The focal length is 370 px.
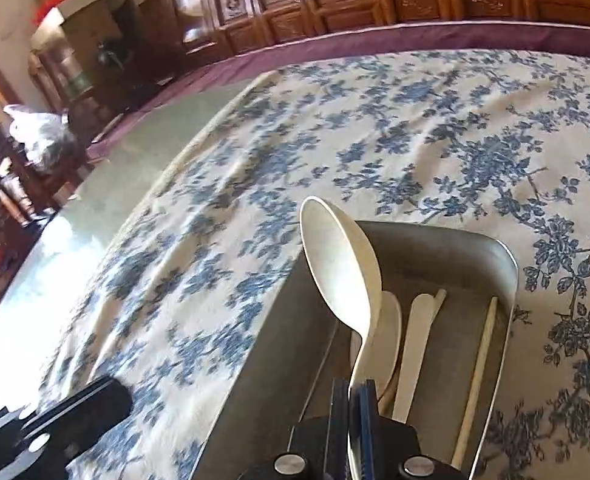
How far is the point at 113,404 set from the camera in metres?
0.14

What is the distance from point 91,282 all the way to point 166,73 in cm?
163.1

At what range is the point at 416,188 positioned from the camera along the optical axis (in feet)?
0.98

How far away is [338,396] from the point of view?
105mm

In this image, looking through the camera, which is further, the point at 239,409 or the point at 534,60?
the point at 534,60

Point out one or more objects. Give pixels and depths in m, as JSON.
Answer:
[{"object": "grey tray", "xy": [504, 261], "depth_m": 0.168}]

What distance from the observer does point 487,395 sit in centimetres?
16.5

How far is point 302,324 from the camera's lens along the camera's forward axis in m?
0.22

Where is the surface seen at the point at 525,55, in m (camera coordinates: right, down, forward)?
(0.306, -0.278, 0.408)

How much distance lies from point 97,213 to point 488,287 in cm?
59.2

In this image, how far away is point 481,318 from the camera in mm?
197

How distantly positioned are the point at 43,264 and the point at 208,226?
1.382 ft

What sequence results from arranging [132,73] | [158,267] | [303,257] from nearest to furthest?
1. [303,257]
2. [158,267]
3. [132,73]

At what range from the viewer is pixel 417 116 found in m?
0.38

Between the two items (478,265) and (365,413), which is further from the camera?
(478,265)

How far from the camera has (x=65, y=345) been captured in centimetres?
36.7

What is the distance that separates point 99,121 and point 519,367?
1.81 m

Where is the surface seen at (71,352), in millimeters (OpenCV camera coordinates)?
(-255, 111, 352)
